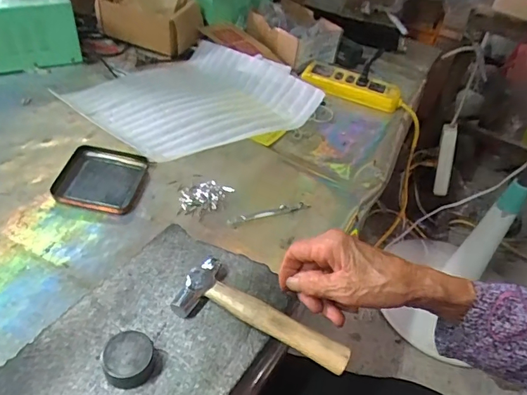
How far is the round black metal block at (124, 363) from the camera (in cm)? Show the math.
Edge pixels: (128, 330), (128, 389)
Actual size ~ 4.5 cm
Apparent size = 389 - 330 = 59 px
Focal length ~ 440 px
Depth = focal length * actual size / apparent size = 440 * 4.5 / 59 = 33.6 cm
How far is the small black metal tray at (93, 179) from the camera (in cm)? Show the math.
Edge pixels: (60, 172), (143, 188)
Actual size ~ 10.9 cm
Apparent size = sqrt((143 - 60)**2 + (188 - 172)**2) = 85 px
Depth = focal length * actual size / apparent size = 440 * 10.9 / 85 = 56.4 cm
